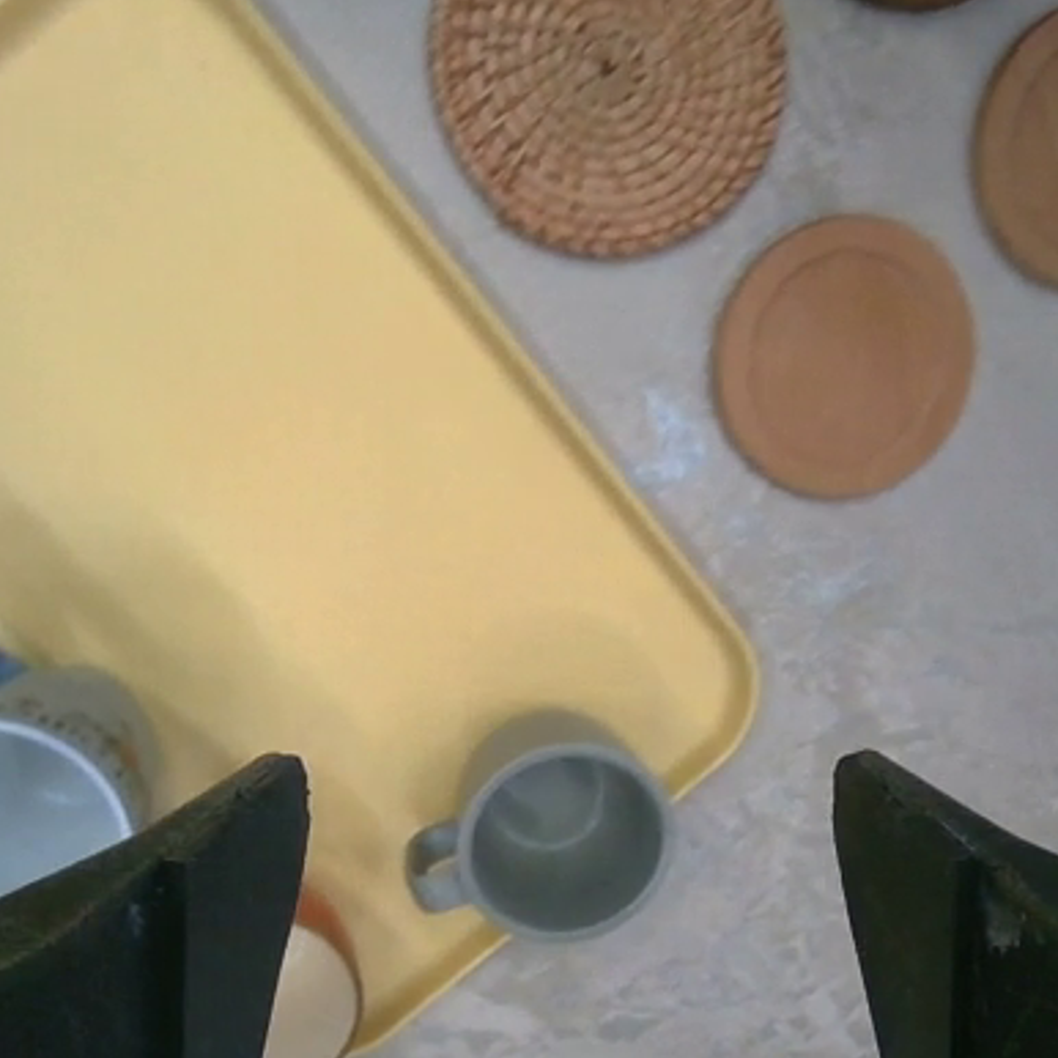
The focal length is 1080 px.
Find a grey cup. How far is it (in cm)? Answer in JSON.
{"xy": [555, 845], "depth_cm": 37.5}
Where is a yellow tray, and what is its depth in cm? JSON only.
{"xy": [94, 354], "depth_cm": 31.5}
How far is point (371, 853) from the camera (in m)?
0.375
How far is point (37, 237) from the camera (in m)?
0.303
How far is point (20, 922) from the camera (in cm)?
8.7
